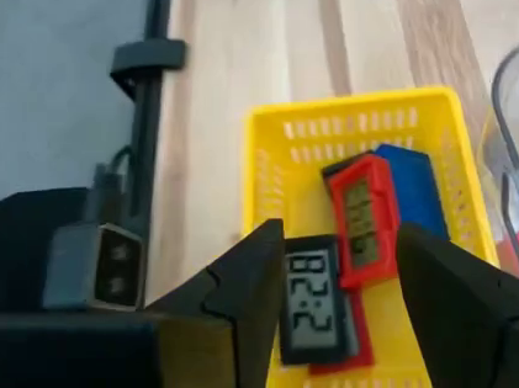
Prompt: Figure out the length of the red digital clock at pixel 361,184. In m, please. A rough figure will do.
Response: About 0.06 metres, I think.

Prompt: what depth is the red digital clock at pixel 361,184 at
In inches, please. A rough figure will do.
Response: Close to 8 inches.

